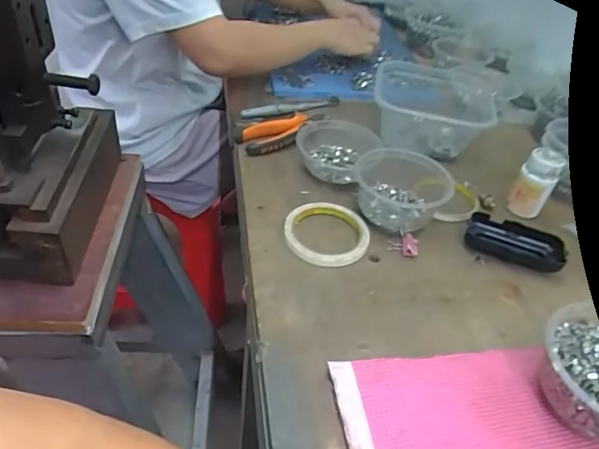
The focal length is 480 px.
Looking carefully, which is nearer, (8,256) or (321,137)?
(8,256)

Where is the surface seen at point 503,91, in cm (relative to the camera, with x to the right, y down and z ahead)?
(35.6, -23.2, 82.9)

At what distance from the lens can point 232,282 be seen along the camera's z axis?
1320 millimetres

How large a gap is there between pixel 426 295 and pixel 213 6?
51.2 cm

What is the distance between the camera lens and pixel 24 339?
19.09 inches

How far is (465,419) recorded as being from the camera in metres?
0.390

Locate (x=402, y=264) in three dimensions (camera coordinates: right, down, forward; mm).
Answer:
(116, 45, 534)

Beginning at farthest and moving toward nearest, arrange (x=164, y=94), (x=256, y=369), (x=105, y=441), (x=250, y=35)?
(x=164, y=94)
(x=250, y=35)
(x=256, y=369)
(x=105, y=441)

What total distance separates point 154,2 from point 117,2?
0.068 meters

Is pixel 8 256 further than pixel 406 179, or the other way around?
pixel 406 179

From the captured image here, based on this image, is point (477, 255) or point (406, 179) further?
point (406, 179)

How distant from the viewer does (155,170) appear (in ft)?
2.948

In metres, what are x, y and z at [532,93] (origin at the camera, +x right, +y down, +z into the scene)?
(0.376, -0.211, 0.766)

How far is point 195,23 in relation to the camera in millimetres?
699

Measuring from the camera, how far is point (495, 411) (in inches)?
15.72

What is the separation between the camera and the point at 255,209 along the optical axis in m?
0.569

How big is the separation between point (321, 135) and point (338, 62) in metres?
0.289

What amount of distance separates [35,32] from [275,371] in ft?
1.269

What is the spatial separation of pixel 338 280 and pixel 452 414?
0.170 metres

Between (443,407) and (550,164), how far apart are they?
335 mm

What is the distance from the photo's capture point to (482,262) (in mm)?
549

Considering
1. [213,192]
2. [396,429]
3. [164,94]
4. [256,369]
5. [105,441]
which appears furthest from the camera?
[213,192]

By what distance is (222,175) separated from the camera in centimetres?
95.4
